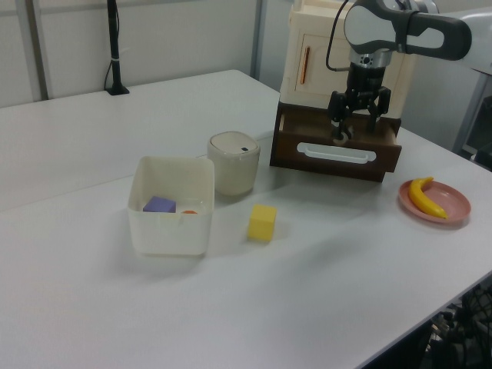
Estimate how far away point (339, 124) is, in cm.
104.8
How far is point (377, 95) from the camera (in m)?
1.041
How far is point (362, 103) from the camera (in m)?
1.036
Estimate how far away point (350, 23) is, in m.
0.829
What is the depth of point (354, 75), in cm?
99.4
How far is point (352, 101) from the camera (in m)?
1.023
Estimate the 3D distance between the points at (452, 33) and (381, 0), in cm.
17.1
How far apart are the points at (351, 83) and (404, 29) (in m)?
0.261
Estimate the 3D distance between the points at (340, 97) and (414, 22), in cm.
28.5
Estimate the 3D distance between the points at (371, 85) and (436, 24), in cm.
28.8
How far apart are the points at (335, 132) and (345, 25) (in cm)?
27.3
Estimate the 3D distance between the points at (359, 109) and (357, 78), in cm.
8.2
